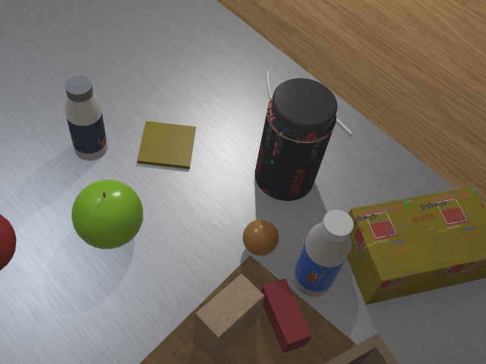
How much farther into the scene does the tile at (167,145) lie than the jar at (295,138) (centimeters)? 13.3 centimeters
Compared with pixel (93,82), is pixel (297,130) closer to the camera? yes
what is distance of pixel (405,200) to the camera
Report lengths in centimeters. 65.8 centimeters
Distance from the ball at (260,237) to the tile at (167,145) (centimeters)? 19.7 centimeters
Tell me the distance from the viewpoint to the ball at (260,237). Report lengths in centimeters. 63.7 centimeters
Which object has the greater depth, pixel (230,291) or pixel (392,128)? pixel (392,128)
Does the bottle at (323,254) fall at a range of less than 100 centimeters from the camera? yes
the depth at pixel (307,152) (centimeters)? 63.1 centimeters
